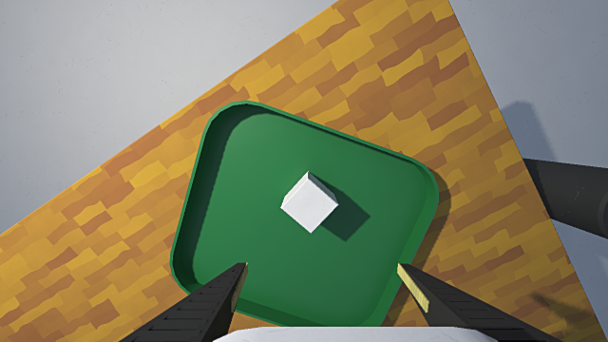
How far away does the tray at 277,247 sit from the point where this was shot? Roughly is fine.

12 inches

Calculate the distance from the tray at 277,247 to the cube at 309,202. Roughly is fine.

4 inches

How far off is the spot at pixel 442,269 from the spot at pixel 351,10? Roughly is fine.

14 inches

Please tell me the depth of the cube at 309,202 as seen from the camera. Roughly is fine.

10 inches

